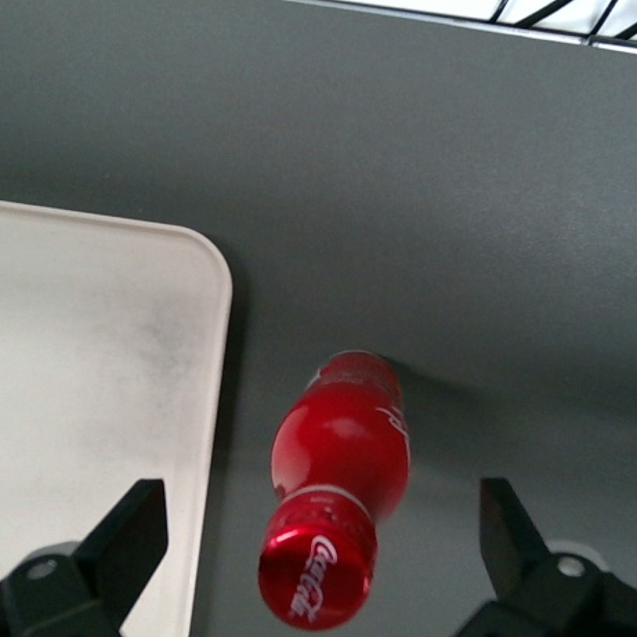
fingertip move to the bottle: 0.2 inches right, 0.2 inches up, 0.3 inches forward
